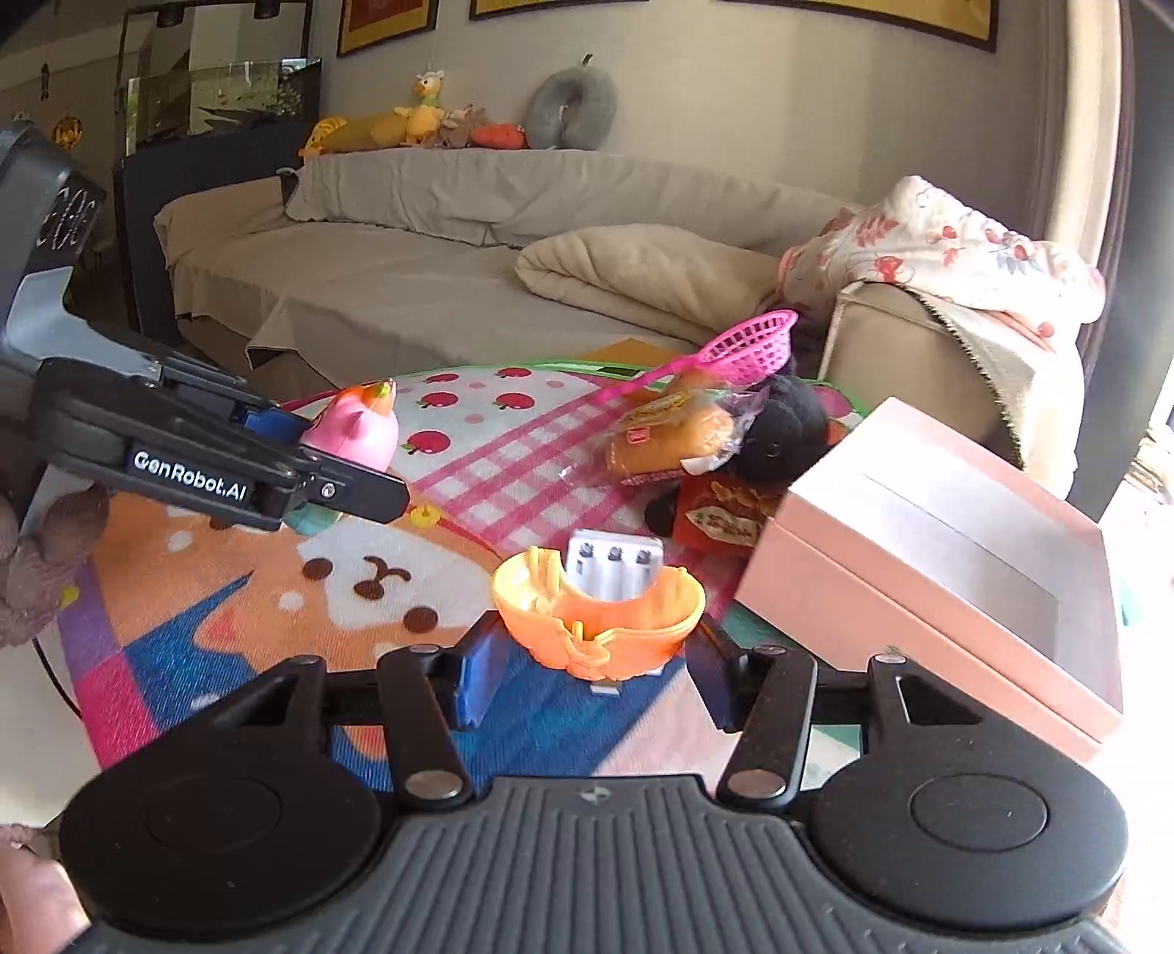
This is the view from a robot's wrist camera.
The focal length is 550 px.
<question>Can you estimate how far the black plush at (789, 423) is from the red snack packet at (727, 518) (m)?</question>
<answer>0.080</answer>
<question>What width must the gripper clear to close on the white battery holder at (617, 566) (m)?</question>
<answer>0.022</answer>
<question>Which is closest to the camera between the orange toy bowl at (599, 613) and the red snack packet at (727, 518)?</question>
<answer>orange toy bowl</answer>
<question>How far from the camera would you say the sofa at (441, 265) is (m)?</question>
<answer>1.080</answer>
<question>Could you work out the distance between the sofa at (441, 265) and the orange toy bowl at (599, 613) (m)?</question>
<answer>1.138</answer>
